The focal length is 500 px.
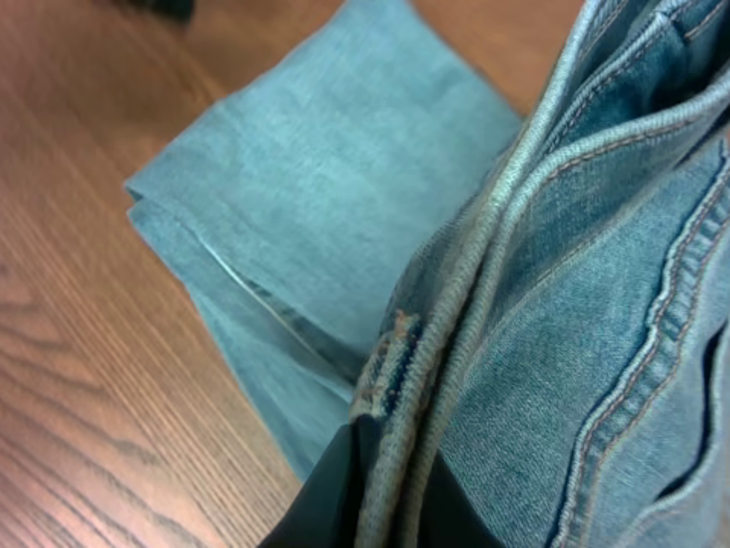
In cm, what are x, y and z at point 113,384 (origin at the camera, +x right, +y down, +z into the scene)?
(-13.4, 5.9, 26.7)

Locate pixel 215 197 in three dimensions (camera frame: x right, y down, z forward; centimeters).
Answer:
(-8.5, -4.4, 28.4)

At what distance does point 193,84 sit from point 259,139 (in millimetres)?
57

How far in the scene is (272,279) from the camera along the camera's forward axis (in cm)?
26.9

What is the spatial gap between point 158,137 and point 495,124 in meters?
0.199

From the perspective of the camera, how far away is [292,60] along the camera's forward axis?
0.303 metres

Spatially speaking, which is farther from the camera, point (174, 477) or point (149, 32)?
point (149, 32)

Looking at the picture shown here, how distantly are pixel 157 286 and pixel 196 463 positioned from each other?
97mm

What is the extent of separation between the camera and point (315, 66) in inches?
11.83

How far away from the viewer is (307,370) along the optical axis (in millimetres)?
259

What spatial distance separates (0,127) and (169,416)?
8.16 inches

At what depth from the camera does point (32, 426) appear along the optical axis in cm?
26.4

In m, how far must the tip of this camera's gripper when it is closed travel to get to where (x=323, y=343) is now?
0.166

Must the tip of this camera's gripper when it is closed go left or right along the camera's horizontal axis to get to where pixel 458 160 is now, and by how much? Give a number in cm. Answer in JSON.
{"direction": "right", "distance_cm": 5.1}

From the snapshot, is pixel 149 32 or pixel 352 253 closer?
pixel 352 253

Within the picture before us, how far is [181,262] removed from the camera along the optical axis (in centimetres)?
27.8

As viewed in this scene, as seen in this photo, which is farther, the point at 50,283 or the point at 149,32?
the point at 149,32

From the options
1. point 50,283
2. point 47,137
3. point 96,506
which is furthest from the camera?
point 47,137

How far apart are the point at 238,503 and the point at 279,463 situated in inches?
1.09

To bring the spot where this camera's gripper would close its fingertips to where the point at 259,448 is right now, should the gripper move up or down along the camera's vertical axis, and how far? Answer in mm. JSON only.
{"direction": "down", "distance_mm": 55}

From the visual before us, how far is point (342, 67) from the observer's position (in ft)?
0.982

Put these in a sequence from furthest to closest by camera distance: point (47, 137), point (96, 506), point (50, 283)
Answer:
point (47, 137), point (50, 283), point (96, 506)

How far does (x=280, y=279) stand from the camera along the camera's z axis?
0.882ft

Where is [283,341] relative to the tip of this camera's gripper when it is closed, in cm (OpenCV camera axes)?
(-4.6, 0.1, 16.8)

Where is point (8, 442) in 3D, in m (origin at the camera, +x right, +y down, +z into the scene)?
(-0.187, 0.089, 0.263)

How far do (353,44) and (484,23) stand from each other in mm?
82

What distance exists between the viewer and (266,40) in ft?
1.008
